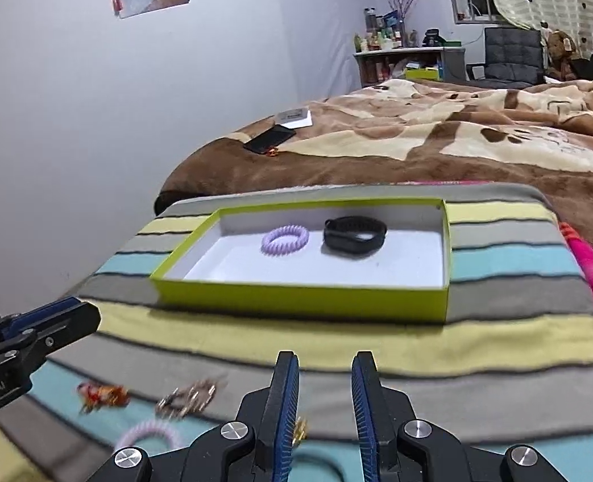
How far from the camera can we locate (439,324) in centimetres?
23.8

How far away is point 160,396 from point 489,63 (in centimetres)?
268.9

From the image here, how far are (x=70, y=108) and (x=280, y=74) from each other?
1.25 meters

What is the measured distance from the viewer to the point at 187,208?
1.861ft

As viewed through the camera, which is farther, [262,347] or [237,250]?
[237,250]

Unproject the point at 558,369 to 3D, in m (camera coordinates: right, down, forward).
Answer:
(0.172, 0.081, 0.171)

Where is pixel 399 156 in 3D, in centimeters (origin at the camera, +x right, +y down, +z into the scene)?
(23.1, -19.6, 75.4)

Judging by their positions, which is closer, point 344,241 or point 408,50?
point 344,241

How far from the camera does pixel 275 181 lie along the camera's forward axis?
771 mm

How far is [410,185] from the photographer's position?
0.45 metres

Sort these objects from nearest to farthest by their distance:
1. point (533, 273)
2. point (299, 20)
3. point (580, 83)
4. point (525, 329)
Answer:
point (525, 329), point (533, 273), point (580, 83), point (299, 20)

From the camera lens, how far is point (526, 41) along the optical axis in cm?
170.0

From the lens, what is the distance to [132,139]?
147.2 cm

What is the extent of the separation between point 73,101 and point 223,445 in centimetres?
165.2

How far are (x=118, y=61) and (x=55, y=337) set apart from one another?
5.334 ft

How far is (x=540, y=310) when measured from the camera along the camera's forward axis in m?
0.22

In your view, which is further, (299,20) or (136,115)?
(299,20)

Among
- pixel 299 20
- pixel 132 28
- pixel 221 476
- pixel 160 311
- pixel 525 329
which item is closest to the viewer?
pixel 221 476

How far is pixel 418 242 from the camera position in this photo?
1.105 feet

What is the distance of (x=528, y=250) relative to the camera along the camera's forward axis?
0.926 feet

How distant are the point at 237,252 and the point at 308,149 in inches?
22.83

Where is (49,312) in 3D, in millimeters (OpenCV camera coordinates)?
(-156, 40, 177)

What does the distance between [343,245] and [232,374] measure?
167 millimetres
